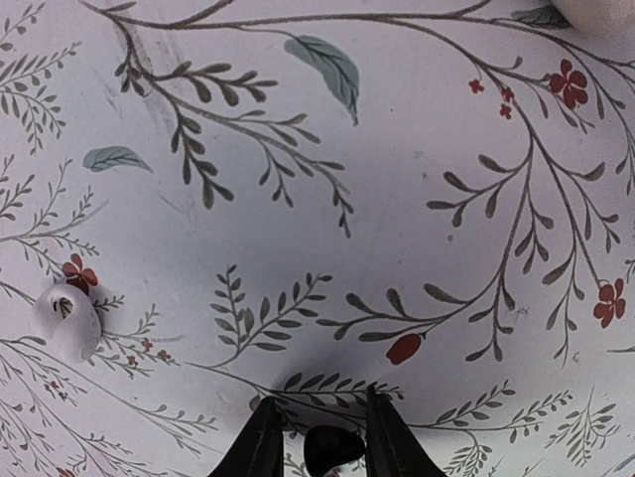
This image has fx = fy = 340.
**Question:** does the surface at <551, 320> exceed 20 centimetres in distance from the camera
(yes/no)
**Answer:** no

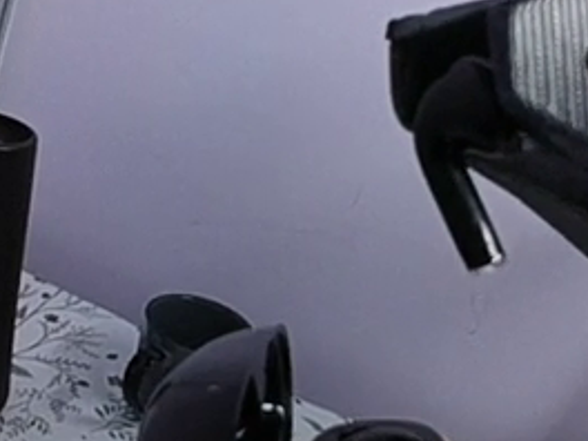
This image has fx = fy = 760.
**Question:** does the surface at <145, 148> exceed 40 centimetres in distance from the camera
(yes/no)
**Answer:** yes

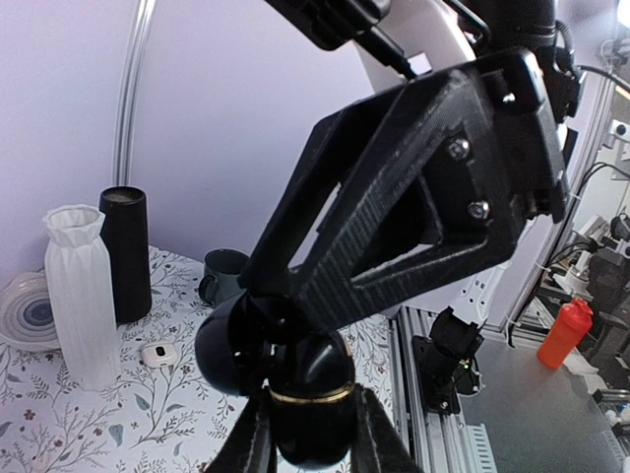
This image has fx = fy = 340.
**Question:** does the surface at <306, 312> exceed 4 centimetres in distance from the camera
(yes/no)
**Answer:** yes

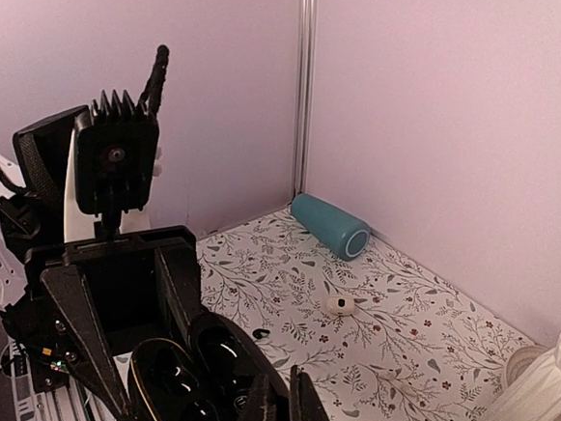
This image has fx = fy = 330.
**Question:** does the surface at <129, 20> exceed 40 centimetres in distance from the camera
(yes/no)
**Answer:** yes

